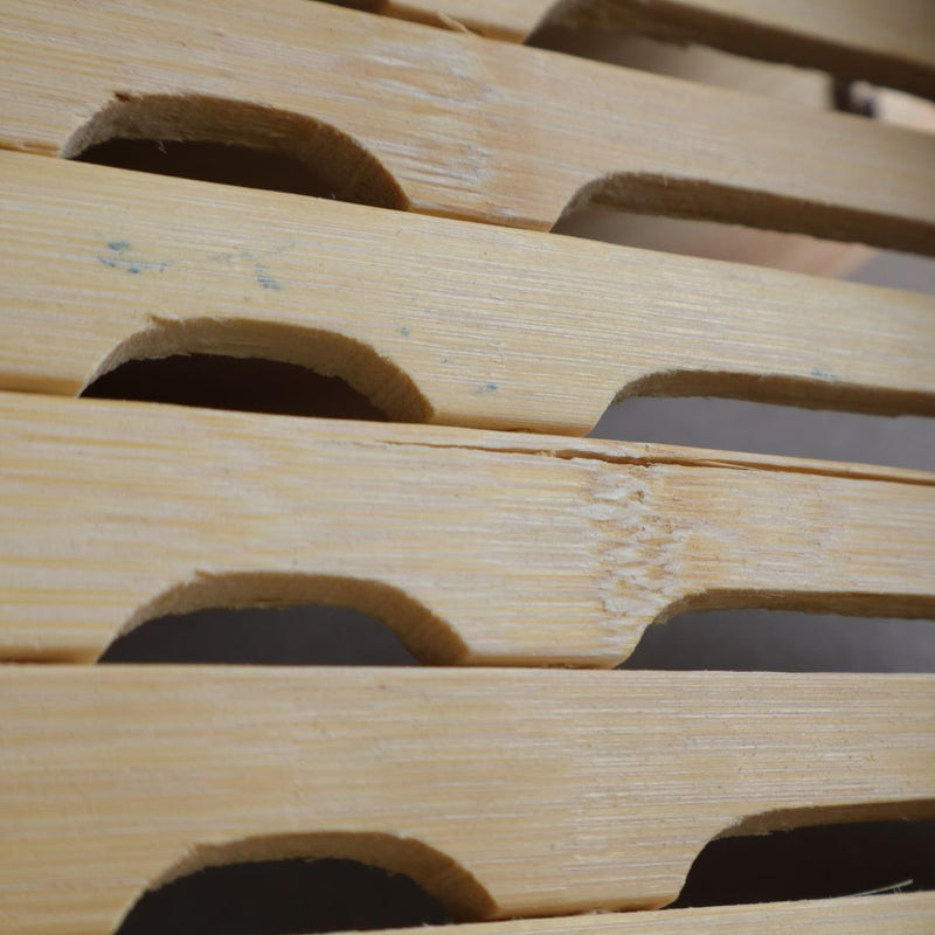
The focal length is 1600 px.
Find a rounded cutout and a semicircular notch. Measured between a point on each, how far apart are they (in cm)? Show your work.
Rounded cutout: at (300, 594), depth ≈ 14.6 cm
Semicircular notch: at (243, 133), depth ≈ 16.0 cm
Difference in the image plane ≈ 4.5 cm
Depth difference = 16.0 - 14.6 = 1.4 cm
Distance = √(difference in the image plane² + depth difference²) = √(4.5² + 1.4²) = 4.7 cm
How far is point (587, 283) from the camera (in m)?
0.164
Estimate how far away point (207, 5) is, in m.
0.158
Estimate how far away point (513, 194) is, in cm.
16.5
